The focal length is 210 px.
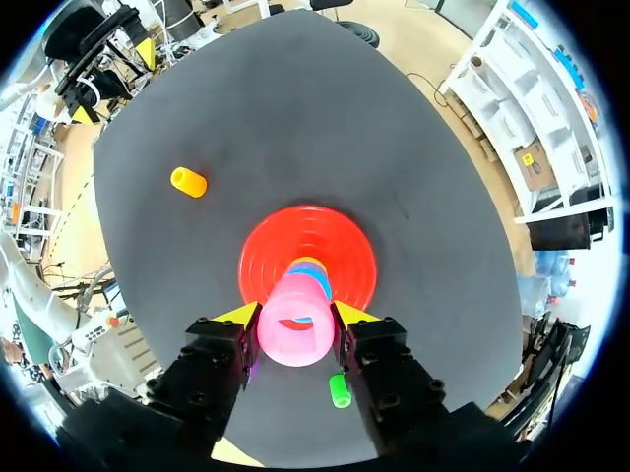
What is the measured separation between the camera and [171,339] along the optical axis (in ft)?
0.862

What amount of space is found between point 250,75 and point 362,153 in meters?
0.248

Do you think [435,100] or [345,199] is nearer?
[345,199]

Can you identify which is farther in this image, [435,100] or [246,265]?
[435,100]

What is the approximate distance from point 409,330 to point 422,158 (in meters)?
0.257

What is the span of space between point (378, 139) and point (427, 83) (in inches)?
57.64

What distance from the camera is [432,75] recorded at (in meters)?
1.039

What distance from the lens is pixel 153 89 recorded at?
0.998 feet

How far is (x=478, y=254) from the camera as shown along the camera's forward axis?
248 millimetres

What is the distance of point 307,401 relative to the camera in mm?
244

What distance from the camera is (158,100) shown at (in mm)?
299

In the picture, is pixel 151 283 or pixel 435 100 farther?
pixel 435 100

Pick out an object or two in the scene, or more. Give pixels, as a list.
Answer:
- pink cylinder [292,333]

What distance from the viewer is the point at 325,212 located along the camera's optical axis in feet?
0.801

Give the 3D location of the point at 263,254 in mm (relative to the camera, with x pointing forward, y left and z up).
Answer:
(244, 47, -30)

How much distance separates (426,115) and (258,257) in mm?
350

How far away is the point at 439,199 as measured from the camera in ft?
0.851

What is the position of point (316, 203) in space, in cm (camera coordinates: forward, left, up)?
(26.8, -1.8, 3.4)
